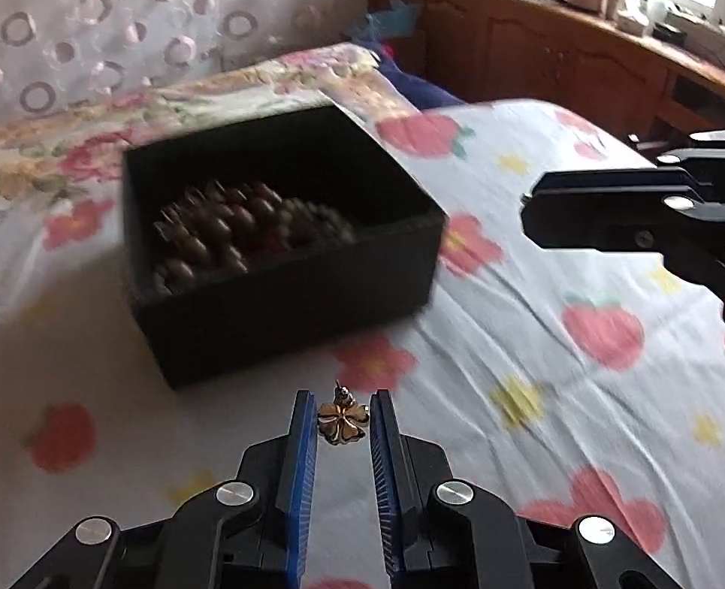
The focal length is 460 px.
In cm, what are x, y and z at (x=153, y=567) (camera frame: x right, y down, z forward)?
(-3.4, 4.5, 6.0)

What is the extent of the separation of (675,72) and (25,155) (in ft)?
5.533

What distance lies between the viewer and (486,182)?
307mm

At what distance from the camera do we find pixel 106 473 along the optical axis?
154 millimetres

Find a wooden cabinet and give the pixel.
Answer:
(570,56)

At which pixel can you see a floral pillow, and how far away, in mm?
[164, 116], 1013 mm

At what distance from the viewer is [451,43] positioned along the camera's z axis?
163.3 centimetres

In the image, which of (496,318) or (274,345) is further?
(496,318)

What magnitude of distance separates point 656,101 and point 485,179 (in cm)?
113.2

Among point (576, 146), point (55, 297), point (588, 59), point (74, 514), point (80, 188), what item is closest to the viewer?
point (74, 514)

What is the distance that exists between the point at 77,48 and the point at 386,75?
4.260ft

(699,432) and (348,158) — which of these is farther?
(348,158)

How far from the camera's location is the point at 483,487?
0.526 feet

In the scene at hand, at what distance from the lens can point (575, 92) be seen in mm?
1259

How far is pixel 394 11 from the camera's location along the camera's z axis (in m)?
1.613

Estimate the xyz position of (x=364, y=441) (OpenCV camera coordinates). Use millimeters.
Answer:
(1, 57, 173)

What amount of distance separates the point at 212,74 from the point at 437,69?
3.257ft

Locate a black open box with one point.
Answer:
[285, 243]

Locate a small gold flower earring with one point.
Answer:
(342, 421)

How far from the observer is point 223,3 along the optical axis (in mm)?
1622

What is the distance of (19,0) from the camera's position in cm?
113.1
